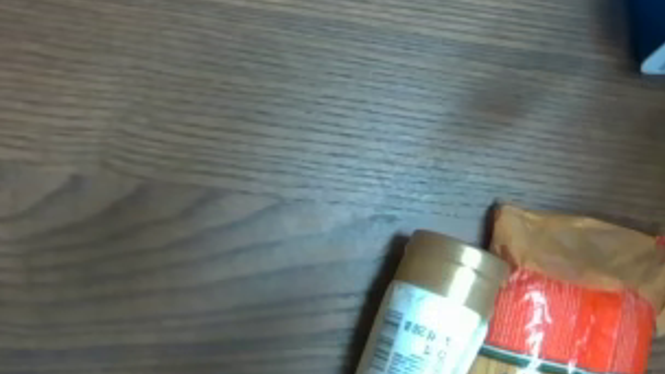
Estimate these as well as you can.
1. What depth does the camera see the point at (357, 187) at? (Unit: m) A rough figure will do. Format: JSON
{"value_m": 0.35}
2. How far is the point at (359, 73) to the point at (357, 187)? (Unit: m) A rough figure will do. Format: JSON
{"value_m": 0.06}
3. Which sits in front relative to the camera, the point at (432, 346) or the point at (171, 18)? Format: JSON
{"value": "point at (432, 346)"}
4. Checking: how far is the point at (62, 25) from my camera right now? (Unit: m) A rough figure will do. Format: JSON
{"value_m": 0.34}
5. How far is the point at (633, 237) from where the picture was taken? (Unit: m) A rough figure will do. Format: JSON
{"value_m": 0.34}
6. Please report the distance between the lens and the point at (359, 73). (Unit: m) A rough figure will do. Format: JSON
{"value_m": 0.35}
